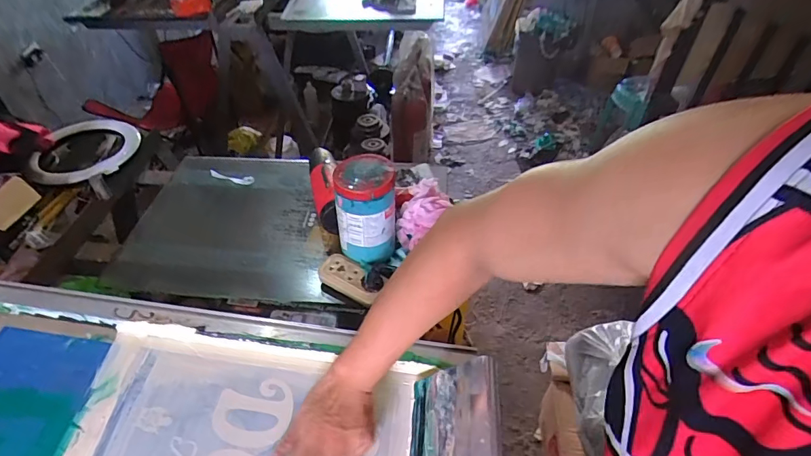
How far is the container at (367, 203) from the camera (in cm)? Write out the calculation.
Opposite edges: (364, 154), (364, 265)
True size ≈ 18.2 cm
Apparent size = 265 - 154 = 111 px
Focal length ≈ 450 px
Distance = focal length × true size / apparent size = 450 × 18.2 / 111 = 73.8 cm
